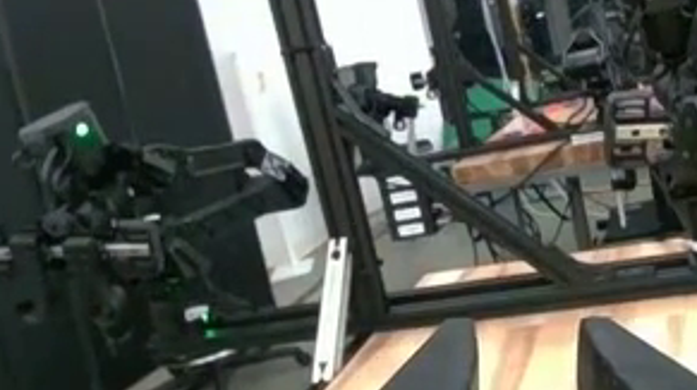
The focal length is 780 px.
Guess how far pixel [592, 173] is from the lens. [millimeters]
Its depth is about 1692 millimeters.
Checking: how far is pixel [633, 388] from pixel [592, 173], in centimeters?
It's about 170 centimeters.
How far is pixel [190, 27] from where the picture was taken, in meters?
Pixel [190, 27] sits about 3.68 meters away.
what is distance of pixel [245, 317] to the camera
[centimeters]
Roughly 95 centimeters.
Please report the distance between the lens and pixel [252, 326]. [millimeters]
It's about 919 millimeters away.
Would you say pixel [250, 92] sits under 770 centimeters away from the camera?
yep
